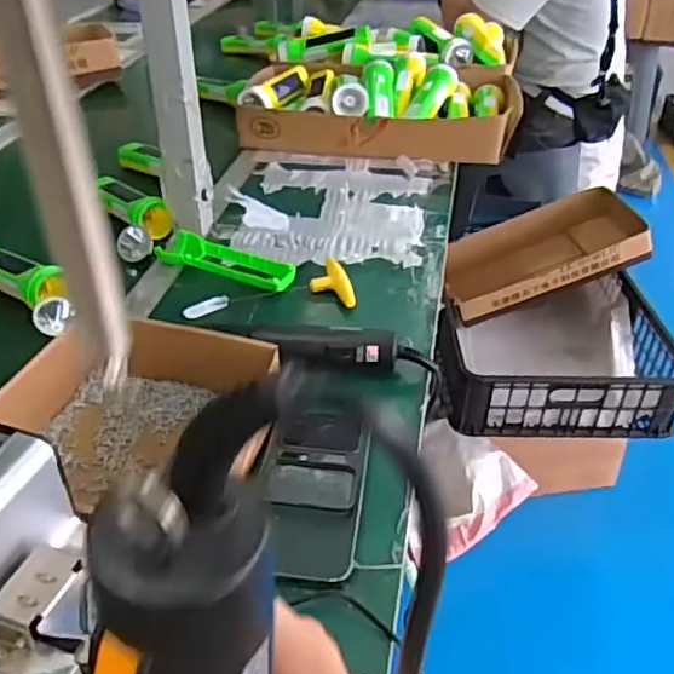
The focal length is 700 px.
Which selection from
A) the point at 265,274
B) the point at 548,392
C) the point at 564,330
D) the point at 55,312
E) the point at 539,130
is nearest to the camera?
the point at 55,312

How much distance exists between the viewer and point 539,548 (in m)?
1.643

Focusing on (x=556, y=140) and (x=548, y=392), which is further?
(x=556, y=140)

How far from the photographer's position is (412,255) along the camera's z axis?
81.7 centimetres

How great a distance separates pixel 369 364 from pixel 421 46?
0.799 metres

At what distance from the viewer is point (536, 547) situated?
5.396ft

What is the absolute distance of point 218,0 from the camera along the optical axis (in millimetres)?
2017

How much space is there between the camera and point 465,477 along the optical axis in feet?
4.222

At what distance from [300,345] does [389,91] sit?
2.106 feet

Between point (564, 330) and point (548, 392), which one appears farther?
point (564, 330)

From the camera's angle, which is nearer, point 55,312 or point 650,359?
point 55,312

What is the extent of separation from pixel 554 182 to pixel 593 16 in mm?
449

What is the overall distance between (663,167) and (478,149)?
1.909 meters

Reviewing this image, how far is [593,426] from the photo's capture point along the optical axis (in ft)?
3.973

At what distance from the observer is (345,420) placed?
2.038 feet

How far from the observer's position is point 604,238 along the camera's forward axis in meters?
1.495

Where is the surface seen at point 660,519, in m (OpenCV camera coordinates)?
(0.689, 0.390, 1.513)

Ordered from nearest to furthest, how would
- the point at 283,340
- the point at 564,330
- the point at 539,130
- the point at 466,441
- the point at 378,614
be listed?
the point at 378,614, the point at 283,340, the point at 466,441, the point at 564,330, the point at 539,130

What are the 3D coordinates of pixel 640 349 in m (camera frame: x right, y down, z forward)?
(0.572, 0.023, 1.335)

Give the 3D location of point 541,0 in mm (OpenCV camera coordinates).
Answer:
(428, -704, 1475)

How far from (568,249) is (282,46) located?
736 mm

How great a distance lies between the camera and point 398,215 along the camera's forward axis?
896mm

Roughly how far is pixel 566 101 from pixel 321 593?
4.871 feet
